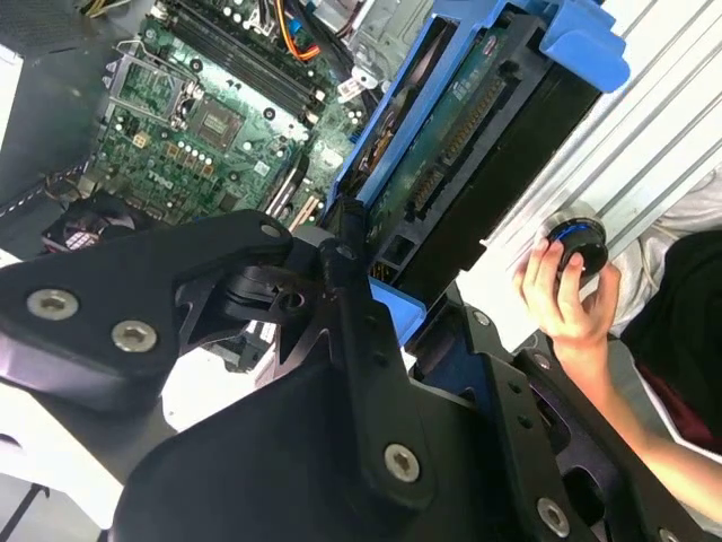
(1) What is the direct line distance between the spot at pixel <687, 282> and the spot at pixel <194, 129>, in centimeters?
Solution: 74.9 centimeters
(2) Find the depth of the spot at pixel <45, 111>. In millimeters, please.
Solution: 324 millimeters
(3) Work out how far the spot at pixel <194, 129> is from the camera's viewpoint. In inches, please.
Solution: 16.8 inches
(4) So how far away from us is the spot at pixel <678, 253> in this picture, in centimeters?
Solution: 72.0 centimeters
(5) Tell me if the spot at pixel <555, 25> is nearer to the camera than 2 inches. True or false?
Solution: false
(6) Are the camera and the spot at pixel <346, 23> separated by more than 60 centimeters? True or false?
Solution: false
